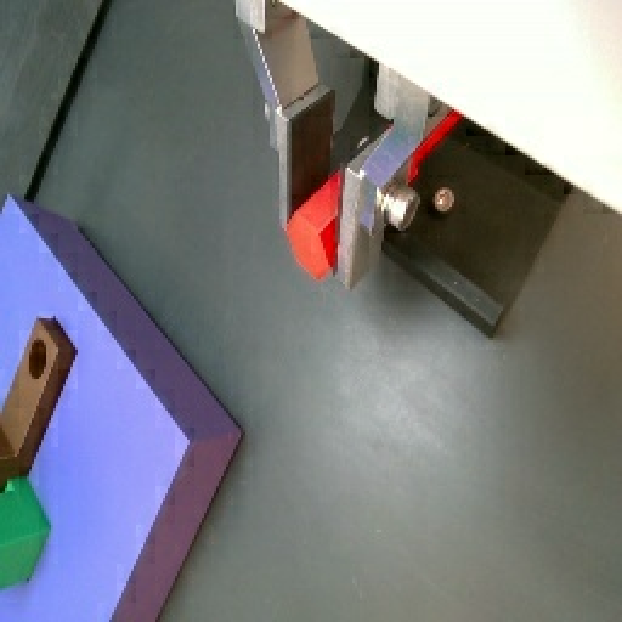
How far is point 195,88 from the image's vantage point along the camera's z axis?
29.4cm

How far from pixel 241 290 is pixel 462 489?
159mm

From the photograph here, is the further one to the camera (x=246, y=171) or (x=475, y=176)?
(x=246, y=171)

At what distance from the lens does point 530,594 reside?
17.3 centimetres

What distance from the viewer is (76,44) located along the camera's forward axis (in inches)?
13.64

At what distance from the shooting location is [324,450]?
0.221m

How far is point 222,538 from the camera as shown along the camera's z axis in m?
0.243

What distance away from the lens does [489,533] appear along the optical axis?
182 millimetres

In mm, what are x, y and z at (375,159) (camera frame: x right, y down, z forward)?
(22, -35, 115)

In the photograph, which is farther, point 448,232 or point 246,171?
point 246,171

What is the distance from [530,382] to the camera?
18.1cm

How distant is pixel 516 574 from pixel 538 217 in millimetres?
127

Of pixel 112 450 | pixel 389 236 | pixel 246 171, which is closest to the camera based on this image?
pixel 389 236

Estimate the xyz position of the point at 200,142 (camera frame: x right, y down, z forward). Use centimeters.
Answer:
(-7.8, -9.7, 28.5)

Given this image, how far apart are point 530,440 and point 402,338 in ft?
0.232

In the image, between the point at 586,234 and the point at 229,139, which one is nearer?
the point at 586,234

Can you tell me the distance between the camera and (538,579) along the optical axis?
172 mm

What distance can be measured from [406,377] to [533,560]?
84mm

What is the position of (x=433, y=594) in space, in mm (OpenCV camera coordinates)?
(65, 106, 189)

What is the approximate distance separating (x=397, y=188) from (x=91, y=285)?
22.7cm

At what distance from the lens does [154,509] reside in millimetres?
201

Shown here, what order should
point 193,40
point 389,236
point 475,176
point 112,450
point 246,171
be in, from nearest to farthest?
1. point 389,236
2. point 475,176
3. point 112,450
4. point 246,171
5. point 193,40

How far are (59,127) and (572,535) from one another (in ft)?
1.504
